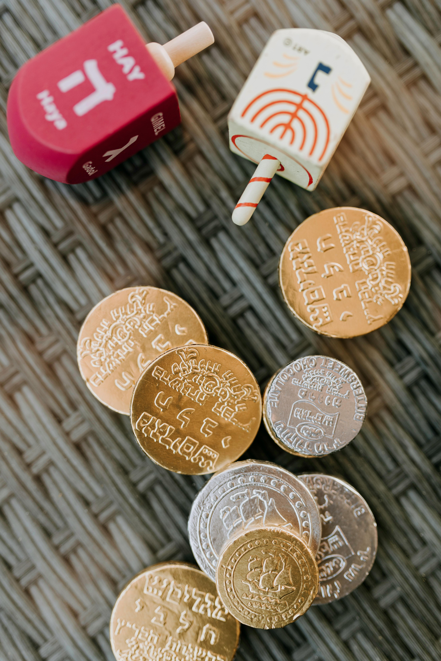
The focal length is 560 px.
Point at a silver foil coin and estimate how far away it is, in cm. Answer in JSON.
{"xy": [249, 508], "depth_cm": 16.1}
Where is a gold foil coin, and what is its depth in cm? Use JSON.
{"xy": [345, 272], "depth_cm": 17.1}
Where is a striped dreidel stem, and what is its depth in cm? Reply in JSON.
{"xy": [255, 190], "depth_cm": 15.3}
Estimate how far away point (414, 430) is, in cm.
18.0
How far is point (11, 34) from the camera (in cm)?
17.6
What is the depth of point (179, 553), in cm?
17.9
